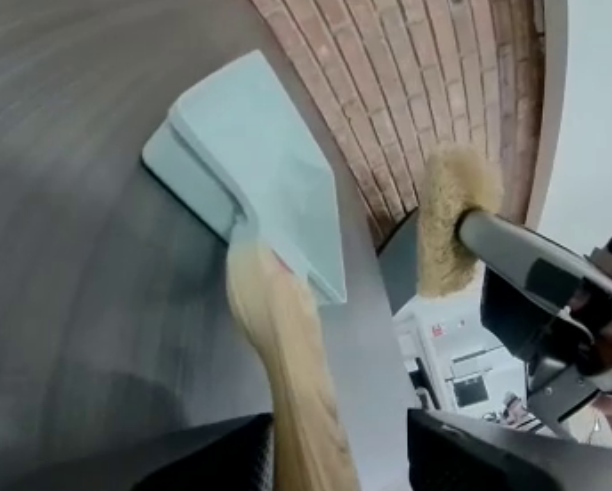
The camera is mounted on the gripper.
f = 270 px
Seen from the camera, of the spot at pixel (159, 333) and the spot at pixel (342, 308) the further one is the spot at pixel (342, 308).
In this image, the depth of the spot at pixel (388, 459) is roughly 23.8 centimetres.
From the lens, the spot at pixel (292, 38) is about 57.2 centimetres away.
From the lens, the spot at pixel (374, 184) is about 92.0 centimetres away.
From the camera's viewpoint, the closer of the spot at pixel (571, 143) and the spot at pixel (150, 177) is the spot at pixel (150, 177).
